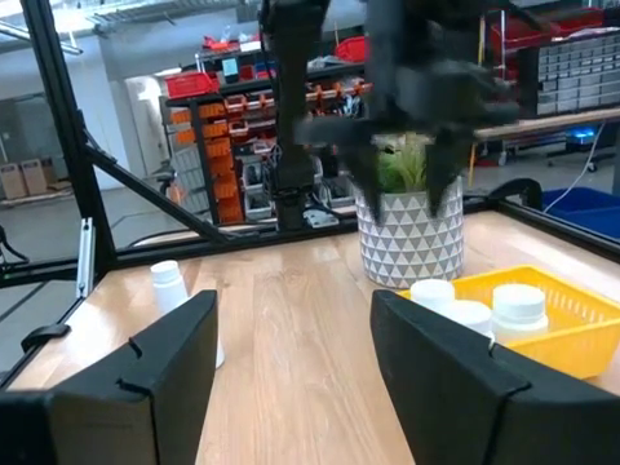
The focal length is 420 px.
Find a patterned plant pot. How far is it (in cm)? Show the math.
Pixel: (410, 246)
Opposite edges: (360, 243), (463, 230)
Size in pixels = √((463 - 360)² + (243 - 230)²) = 104 px
True size ≈ 12.6 cm
Distance = focal length × true size / size in pixels = 420 × 12.6 / 104 = 50.9 cm
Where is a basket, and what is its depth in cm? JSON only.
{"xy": [576, 348], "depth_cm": 31.1}
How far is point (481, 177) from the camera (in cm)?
351.1
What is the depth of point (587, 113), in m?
2.328
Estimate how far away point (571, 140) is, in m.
3.930
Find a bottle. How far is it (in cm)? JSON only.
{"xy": [168, 283], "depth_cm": 54.2}
